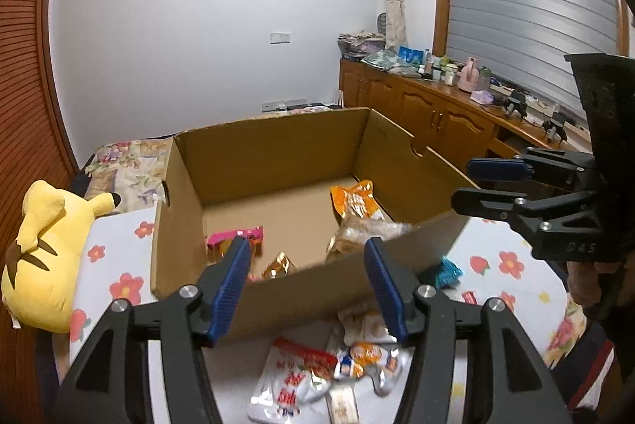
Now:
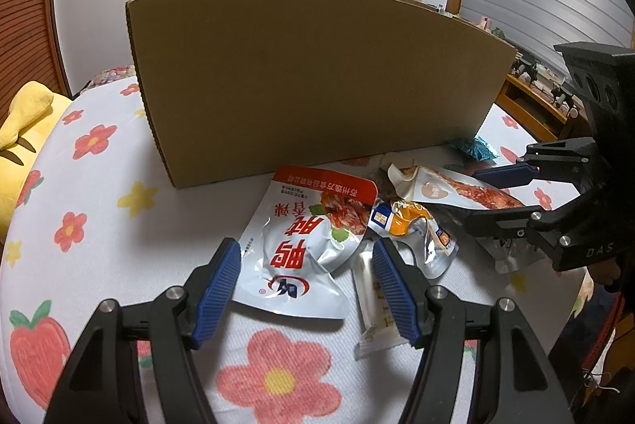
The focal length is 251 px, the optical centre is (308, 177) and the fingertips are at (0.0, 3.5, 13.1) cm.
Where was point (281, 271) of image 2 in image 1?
[283, 404]
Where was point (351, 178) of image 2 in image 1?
[321, 351]
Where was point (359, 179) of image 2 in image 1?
[326, 352]
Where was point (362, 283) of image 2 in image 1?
[331, 406]
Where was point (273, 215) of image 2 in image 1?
[275, 368]
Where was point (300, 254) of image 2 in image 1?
[293, 397]
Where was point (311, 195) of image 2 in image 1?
[298, 359]
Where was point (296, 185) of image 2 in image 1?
[288, 351]
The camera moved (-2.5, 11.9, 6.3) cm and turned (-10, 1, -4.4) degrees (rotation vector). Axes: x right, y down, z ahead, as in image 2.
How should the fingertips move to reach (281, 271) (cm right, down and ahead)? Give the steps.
In image 1: (283, 404)
Lens distortion: too large to triangulate
Estimated depth ≈ 11.7 cm
Right of the camera ≈ -1.3 cm
Down from the camera ≈ 4.6 cm
From the fingertips = (right, down, depth) - fingertips = (-1.3, 4.6, 11.7) - (0.0, 3.5, 13.1) = (-1.3, 1.1, -1.4) cm
Would closing now pinch that exact spot? yes
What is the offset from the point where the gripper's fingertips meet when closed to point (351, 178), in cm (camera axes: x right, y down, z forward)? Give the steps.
In image 1: (321, 351)
Lens distortion: too large to triangulate
Estimated depth ≈ 14.5 cm
Right of the camera = (x - centre x) * depth / focal length = (351 - 308) * 14.5 / 251 = 2.5 cm
Down from the camera = (y - centre y) * depth / focal length = (178 - 177) * 14.5 / 251 = 0.1 cm
From the fingertips = (right, down, depth) - fingertips = (2.5, 0.1, 14.5) - (0.0, 3.5, 13.1) = (2.5, -3.4, 1.4) cm
Would closing now pinch that exact spot? no
